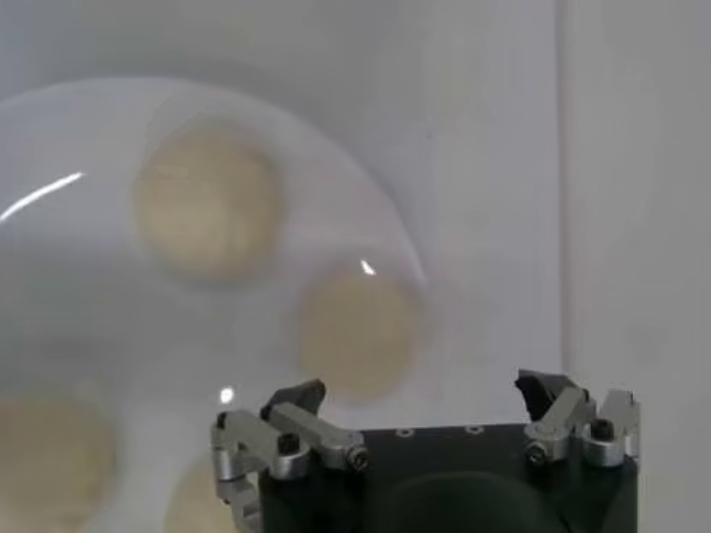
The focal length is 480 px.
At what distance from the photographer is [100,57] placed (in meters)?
0.293

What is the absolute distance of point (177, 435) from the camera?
290 mm

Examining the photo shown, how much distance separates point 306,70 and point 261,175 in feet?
0.314

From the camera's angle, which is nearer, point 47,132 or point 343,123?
point 47,132

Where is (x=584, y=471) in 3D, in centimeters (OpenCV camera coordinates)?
(6.9, 6.2, 13.7)

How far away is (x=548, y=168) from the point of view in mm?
451

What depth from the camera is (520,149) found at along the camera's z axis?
0.437 metres

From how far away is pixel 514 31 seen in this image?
0.443m

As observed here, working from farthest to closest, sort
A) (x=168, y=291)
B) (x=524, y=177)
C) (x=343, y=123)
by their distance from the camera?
(x=524, y=177) > (x=343, y=123) > (x=168, y=291)

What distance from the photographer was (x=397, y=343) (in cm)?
35.2

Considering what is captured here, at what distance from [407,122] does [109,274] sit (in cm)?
24.1

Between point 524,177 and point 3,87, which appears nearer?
point 3,87

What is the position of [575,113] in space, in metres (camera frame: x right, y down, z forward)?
(0.219, -0.152, 0.458)

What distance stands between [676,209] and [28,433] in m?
0.621

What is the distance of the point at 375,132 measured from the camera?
14.60 inches

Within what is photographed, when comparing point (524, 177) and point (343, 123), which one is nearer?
point (343, 123)

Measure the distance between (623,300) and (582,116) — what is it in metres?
0.191

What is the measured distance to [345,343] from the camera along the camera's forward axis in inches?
13.19

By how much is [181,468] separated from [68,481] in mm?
56

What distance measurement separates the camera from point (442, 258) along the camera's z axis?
15.33 inches

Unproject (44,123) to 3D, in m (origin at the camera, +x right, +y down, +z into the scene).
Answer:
(-0.158, -0.073, 0.258)

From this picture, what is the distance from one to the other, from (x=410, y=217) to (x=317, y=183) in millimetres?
88

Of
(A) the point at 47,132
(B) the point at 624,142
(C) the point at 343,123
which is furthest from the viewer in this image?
(B) the point at 624,142
